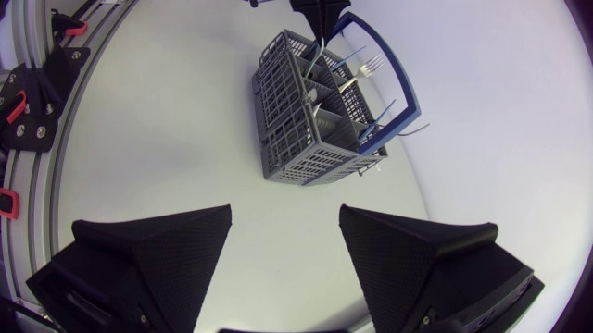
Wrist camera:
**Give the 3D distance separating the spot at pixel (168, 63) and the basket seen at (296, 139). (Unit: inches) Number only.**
9.9

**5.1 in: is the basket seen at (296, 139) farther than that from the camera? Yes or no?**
yes

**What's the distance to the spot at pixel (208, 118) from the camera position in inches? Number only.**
11.3

